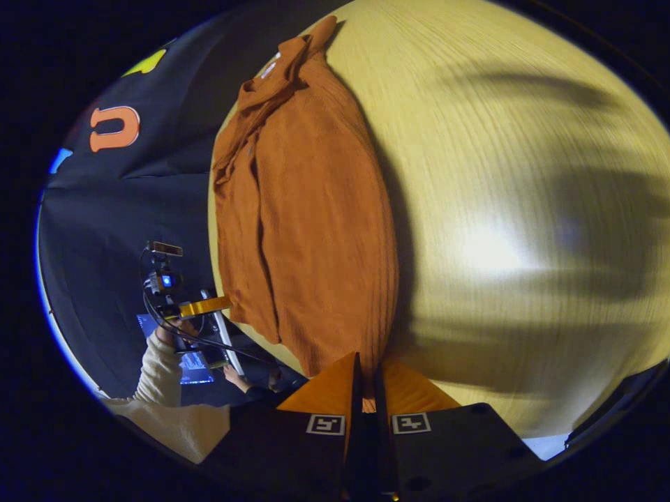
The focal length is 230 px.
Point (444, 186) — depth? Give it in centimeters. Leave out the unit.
10.2
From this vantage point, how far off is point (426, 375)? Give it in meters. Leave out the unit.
0.114
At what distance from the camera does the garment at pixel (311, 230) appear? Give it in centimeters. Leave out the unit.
18.5
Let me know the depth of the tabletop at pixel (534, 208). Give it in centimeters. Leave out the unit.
6.8
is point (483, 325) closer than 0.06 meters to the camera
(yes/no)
no
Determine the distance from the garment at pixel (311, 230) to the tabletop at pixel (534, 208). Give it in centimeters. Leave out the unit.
15.7
